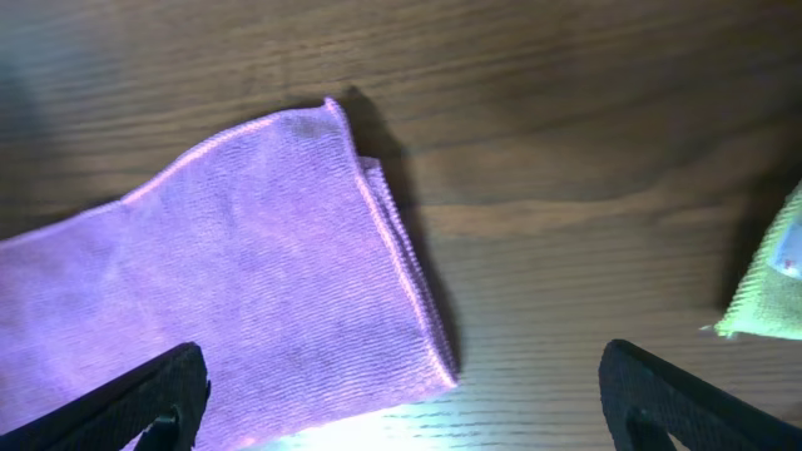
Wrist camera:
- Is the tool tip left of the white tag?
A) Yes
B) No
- A)
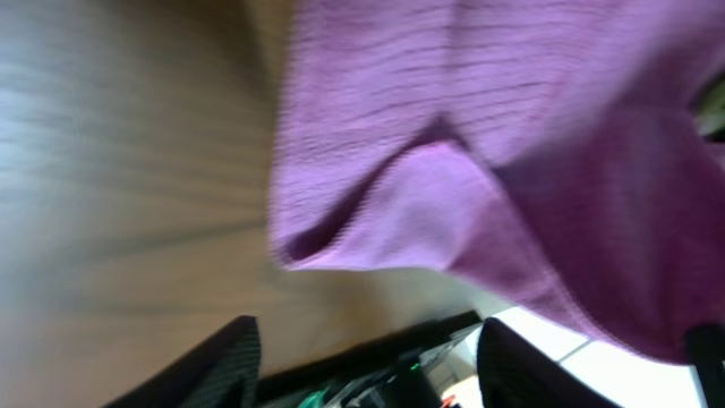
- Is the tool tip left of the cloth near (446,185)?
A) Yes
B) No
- A)
